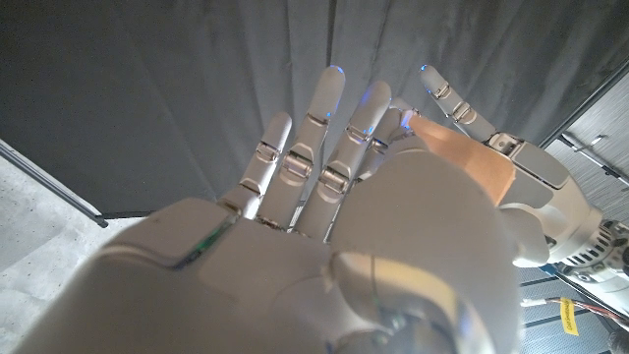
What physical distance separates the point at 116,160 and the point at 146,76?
27.9cm

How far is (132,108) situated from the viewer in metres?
0.49

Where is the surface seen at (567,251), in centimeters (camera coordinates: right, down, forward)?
(21.8, 5.4, 19.2)

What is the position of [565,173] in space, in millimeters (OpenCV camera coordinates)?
(221, -9, 195)

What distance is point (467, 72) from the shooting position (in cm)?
54.1

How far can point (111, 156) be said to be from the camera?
0.58 meters

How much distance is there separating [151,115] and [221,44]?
0.24 m

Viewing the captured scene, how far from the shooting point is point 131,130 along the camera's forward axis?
0.53 metres

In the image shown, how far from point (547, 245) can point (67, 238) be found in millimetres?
1152

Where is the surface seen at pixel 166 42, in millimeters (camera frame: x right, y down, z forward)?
(-288, -249, 414)

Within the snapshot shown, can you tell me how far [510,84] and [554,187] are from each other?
1.766 ft

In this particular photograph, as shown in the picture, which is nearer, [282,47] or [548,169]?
[548,169]

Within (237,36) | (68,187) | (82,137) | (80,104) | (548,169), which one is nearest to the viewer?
(548,169)

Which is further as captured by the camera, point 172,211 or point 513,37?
point 513,37

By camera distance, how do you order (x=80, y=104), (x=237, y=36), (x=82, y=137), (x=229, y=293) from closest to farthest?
(x=229, y=293)
(x=237, y=36)
(x=80, y=104)
(x=82, y=137)

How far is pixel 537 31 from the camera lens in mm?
491

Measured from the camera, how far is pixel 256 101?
52.5 centimetres

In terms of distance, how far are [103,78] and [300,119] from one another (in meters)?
0.41

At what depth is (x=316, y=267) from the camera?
0.06 meters

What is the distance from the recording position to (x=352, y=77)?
1.692 feet

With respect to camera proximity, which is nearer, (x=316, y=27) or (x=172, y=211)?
(x=172, y=211)

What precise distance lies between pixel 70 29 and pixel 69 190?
19.21 inches

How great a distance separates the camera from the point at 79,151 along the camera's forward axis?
1.819 feet
